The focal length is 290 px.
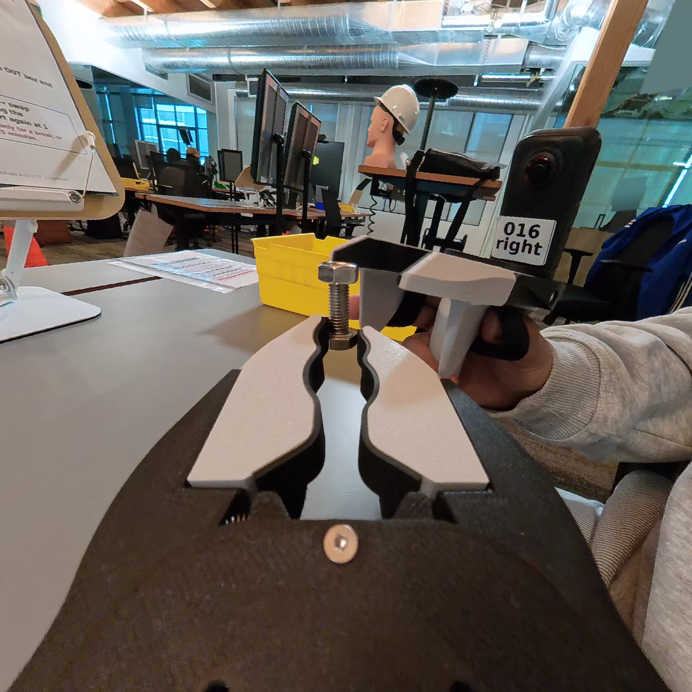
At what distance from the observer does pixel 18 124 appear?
0.281 metres

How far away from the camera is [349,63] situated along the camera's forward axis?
13.781 feet

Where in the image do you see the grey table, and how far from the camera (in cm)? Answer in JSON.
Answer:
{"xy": [112, 374], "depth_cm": 27.6}

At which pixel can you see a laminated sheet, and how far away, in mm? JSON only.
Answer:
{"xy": [187, 267], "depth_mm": 635}

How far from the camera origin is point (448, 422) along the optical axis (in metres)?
0.077

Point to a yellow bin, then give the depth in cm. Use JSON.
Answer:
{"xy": [284, 269], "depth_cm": 43.8}

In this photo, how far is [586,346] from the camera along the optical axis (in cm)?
23.4

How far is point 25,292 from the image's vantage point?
0.403 meters

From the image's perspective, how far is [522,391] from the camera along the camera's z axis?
21.3cm

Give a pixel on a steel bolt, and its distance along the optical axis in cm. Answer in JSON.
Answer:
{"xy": [339, 307], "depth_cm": 13.2}

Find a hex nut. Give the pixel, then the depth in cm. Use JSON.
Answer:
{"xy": [338, 272], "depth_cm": 12.3}

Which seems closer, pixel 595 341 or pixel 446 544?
pixel 446 544

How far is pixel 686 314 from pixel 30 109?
0.678 metres

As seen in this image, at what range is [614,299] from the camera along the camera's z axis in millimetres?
1755

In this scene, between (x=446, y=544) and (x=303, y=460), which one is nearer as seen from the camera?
(x=446, y=544)

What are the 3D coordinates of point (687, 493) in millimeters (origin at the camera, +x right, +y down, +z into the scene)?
(212, 91, 180)

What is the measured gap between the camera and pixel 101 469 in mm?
189

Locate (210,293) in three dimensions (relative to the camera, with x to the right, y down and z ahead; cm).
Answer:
(-23.8, -9.2, 51.0)

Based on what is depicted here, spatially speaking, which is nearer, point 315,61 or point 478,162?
point 478,162

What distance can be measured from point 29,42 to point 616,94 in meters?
6.101

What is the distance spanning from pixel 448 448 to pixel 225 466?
0.173ft

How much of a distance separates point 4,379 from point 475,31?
16.615ft
